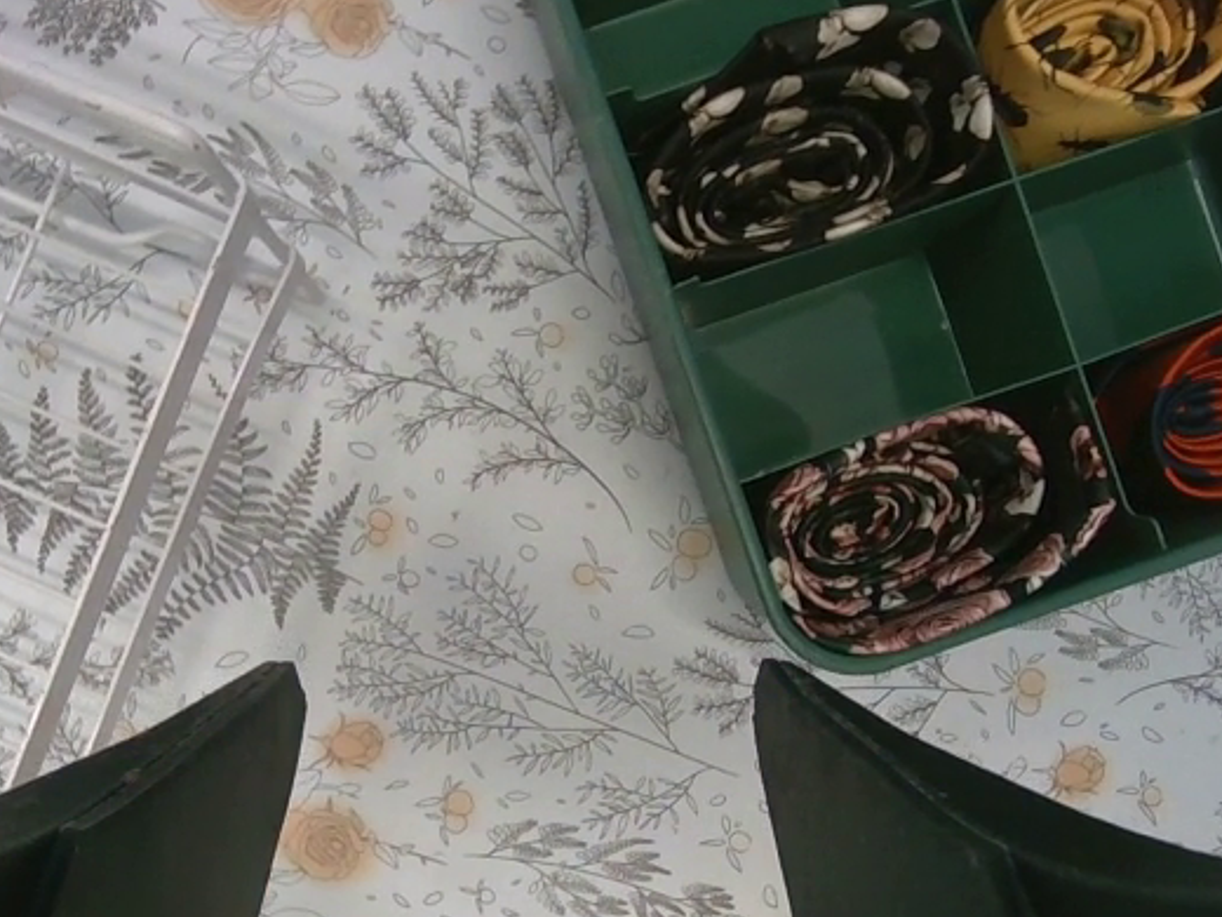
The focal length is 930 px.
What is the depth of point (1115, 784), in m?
0.348
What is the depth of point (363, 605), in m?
0.344
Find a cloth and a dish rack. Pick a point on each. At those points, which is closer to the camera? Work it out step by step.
Cloth: at (1063, 92), depth ≈ 26.5 cm
Dish rack: at (41, 292), depth ≈ 34.2 cm
Comparison: 26.5 < 34.2
Closer: cloth
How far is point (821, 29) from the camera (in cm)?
26.4
